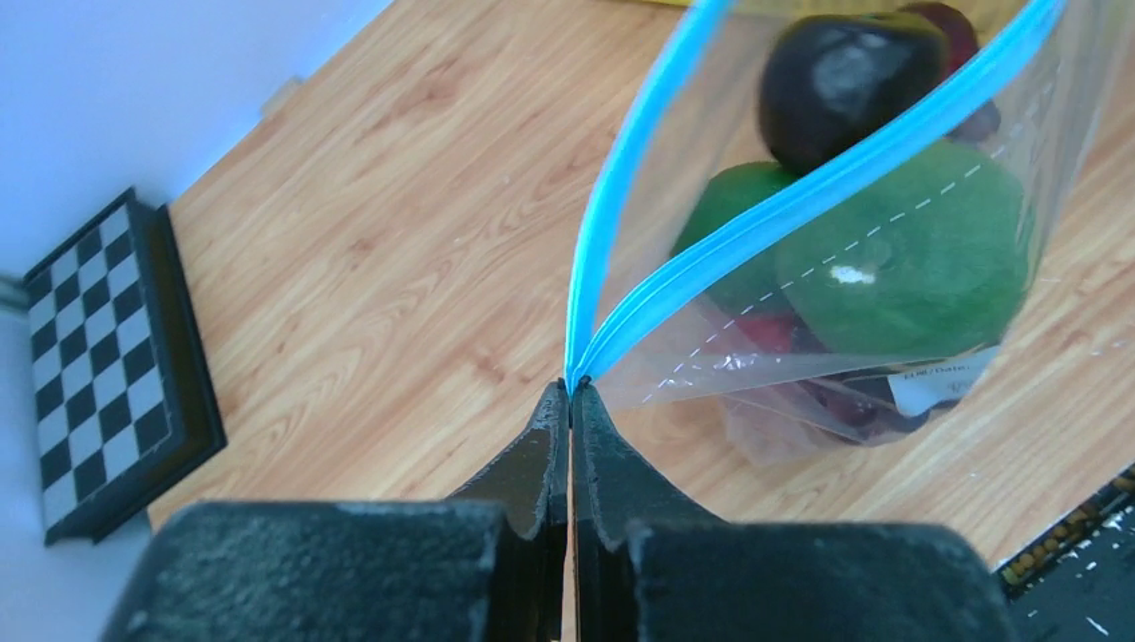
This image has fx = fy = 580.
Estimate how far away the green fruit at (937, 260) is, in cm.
17.1
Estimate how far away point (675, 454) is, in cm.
36.3
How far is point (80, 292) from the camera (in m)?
0.569
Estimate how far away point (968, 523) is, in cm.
30.1
